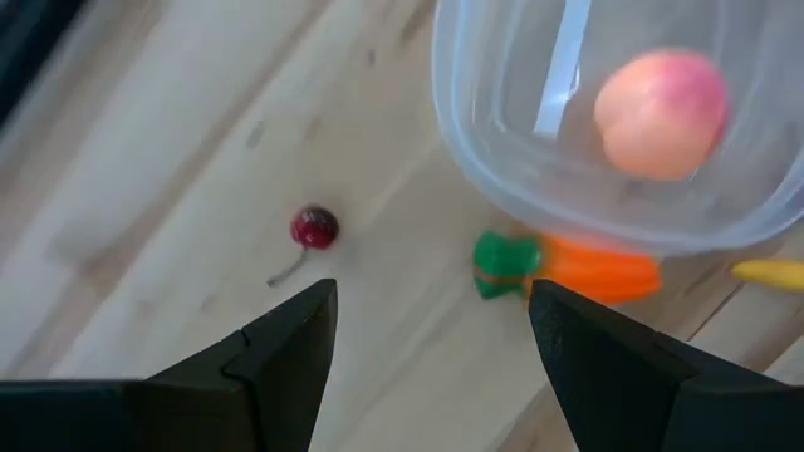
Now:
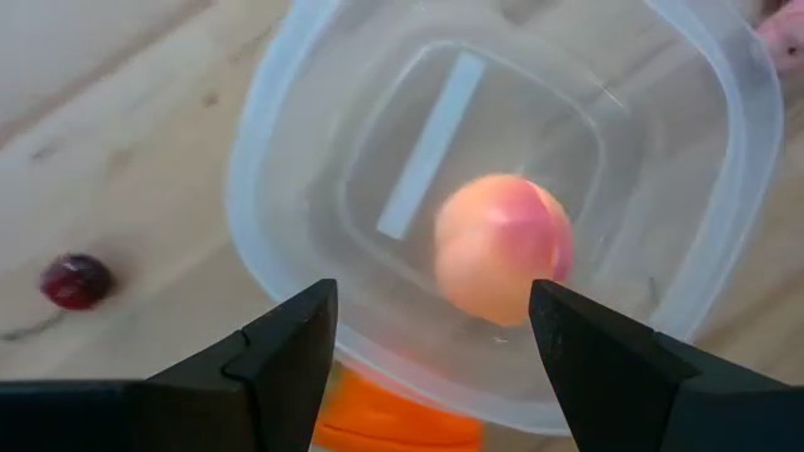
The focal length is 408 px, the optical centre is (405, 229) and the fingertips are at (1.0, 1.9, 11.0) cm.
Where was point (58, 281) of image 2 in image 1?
[304, 229]
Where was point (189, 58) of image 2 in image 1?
[344, 26]
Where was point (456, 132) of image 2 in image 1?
[586, 29]
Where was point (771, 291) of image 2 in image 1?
out of view
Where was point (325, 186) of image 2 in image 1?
[484, 104]
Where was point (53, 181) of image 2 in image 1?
[267, 157]
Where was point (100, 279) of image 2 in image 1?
[331, 223]
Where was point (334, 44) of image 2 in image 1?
out of view
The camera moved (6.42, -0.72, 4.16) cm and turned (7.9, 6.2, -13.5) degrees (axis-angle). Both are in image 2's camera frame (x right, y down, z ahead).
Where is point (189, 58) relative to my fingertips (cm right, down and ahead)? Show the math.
Match in image 1: (344, 26)
Lens distortion: small
Corrected for the turn = (344, 26) rotated by (-7.9, -6.2, 13.5) degrees = (344, 76)
Shift in x = 344 - 189 = 155 px
Pixels from centre = 344 - 405 = -61 px
Depth = (focal length * move right - pixels from centre * move ahead) / shift = (408 * 6.42 - (-61) * 4.16) / 155 = (2619.36 - (-253.76)) / 155 = 2873.12 / 155 = 18.5 cm
Right of the camera: about -9.9 cm
Down from the camera: about -7.9 cm
Offset = (right, down, depth) - fingertips = (-9.9, -7.9, 18.5) - (1.0, 1.9, 11.0) = (-10.9, -9.8, 7.5) cm
Between the fingers? no
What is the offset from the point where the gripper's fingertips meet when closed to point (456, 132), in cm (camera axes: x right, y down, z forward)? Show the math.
Match in image 1: (586, 29)
Lens distortion: small
Corrected for the turn = (586, 29) rotated by (-7.9, -6.2, 13.5) degrees = (560, 139)
Shift in x = 560 - 456 = 104 px
Pixels from centre = 560 - 405 = 155 px
Depth = (focal length * move right - pixels from centre * move ahead) / shift = (408 * 6.42 - 155 * 4.16) / 104 = (2619.36 - 644.8) / 104 = 1974.56 / 104 = 19.0 cm
Right of the camera = (x - centre x) * depth / focal length = (456 - 405) * 19.0 / 408 = 2.4 cm
Down from the camera = (y - centre y) * depth / focal length = (132 - 229) * 19.0 / 408 = -4.5 cm
Offset = (right, down, depth) - fingertips = (2.4, -4.5, 19.0) - (1.0, 1.9, 11.0) = (1.4, -6.4, 8.0) cm
Between the fingers? no
